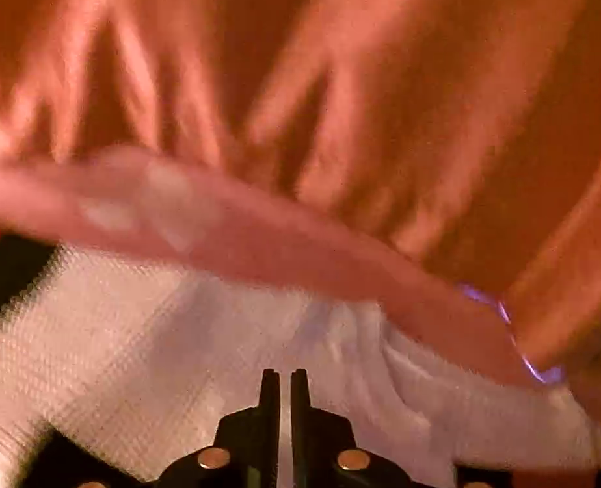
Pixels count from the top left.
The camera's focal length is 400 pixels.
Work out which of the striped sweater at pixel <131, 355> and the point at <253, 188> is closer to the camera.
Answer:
striped sweater at pixel <131, 355>
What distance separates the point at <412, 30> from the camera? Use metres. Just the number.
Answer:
0.230
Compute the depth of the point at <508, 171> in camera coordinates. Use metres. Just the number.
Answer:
0.273
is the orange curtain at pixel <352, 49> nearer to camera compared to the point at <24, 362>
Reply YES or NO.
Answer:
NO
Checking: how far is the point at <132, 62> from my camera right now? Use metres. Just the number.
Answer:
0.260
